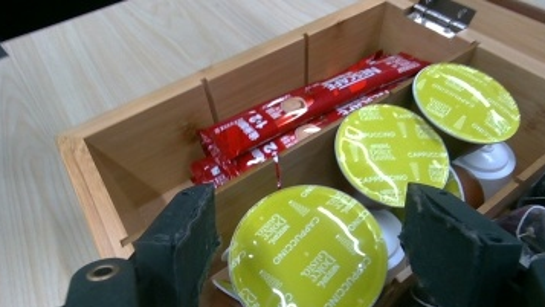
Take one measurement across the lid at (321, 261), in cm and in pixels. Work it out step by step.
True span: about 5.1 cm
Endpoints: (229, 261), (386, 261)
Apparent span = 386 - 229 = 157 px
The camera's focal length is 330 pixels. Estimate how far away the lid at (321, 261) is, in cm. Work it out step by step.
Depth = focal length * true span / apparent span = 330 * 5.1 / 157 = 10.7 cm
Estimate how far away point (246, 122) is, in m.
0.185
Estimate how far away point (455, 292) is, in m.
0.072
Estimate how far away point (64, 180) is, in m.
0.243
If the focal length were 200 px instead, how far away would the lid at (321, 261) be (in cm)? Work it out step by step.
Depth = focal length * true span / apparent span = 200 * 5.1 / 157 = 6.5 cm
